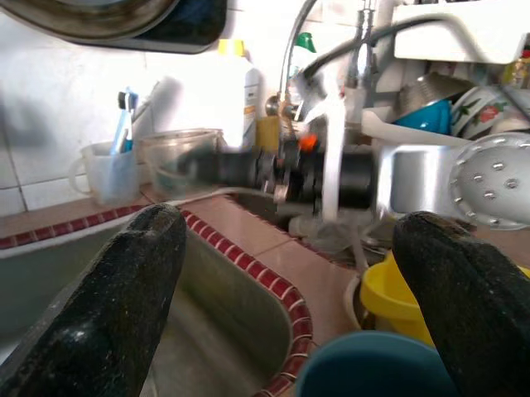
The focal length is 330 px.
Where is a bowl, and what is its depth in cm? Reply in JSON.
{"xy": [365, 363], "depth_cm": 16.4}
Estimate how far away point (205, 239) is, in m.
0.417
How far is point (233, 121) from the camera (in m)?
0.513
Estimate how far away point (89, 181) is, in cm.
45.1
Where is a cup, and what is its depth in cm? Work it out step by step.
Position in the image: (111, 174)
Edges: (68, 177), (137, 172)
Size in pixels = √((137 − 68)² + (177 − 172)²) = 69 px
Physical size ≈ 9.9 cm
Distance from the camera = focal length × physical size / size in pixels = 330 × 9.9 / 69 = 47.3 cm
